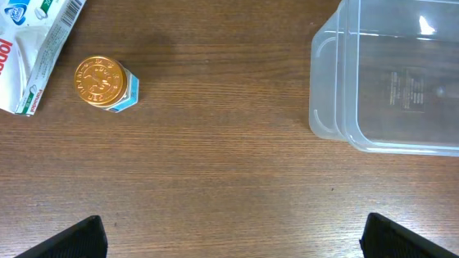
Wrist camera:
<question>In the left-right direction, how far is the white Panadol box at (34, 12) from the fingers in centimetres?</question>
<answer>Left: 17.1 cm</answer>
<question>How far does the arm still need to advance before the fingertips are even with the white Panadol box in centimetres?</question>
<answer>17.4 cm</answer>
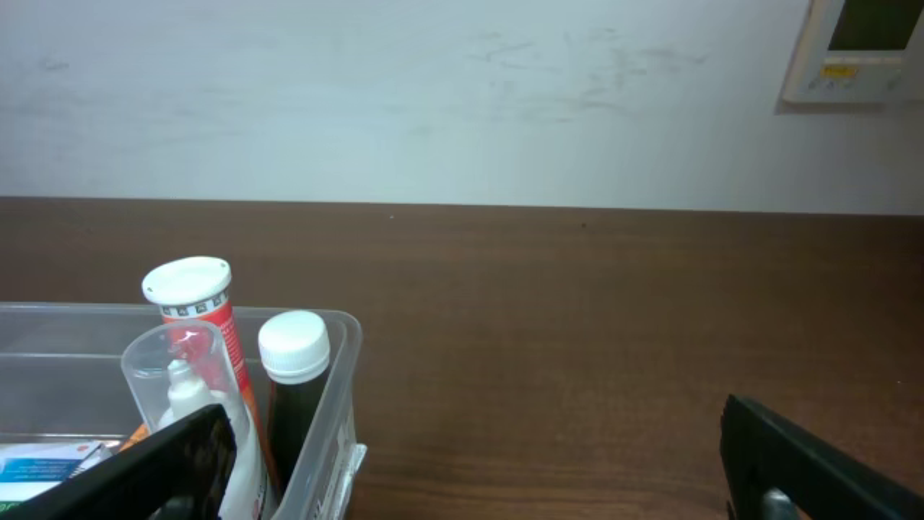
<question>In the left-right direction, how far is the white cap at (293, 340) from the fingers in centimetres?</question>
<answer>Left: 7.3 cm</answer>
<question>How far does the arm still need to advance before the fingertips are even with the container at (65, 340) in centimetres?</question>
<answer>15.8 cm</answer>
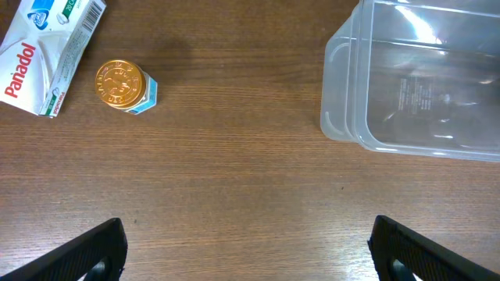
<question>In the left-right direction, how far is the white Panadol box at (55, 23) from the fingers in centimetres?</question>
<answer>Left: 17.1 cm</answer>
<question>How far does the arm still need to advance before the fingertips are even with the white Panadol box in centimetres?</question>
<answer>17.1 cm</answer>
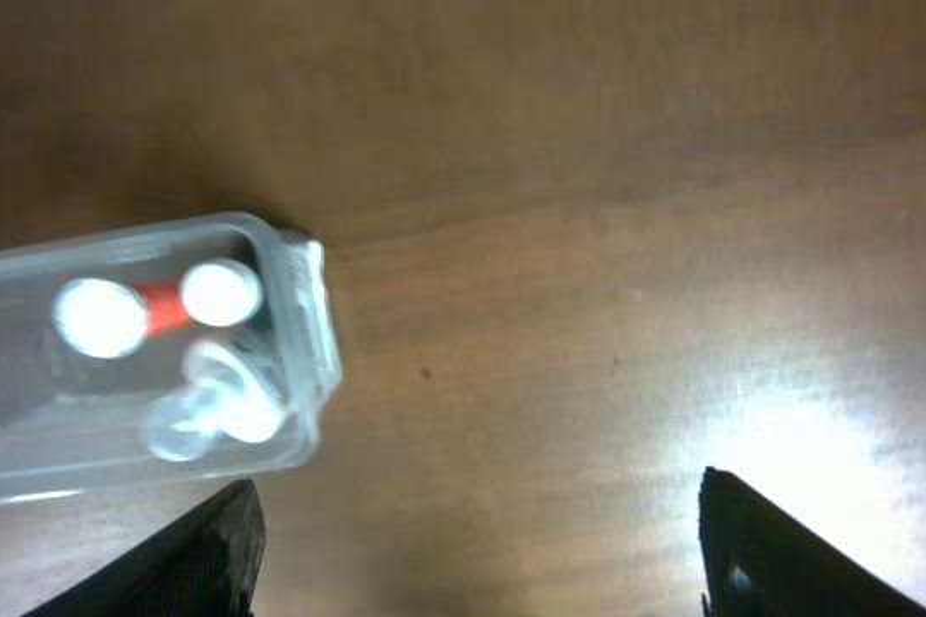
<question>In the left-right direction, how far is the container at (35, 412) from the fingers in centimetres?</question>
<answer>Left: 31.2 cm</answer>
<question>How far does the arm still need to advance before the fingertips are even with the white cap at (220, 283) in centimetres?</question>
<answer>16.6 cm</answer>
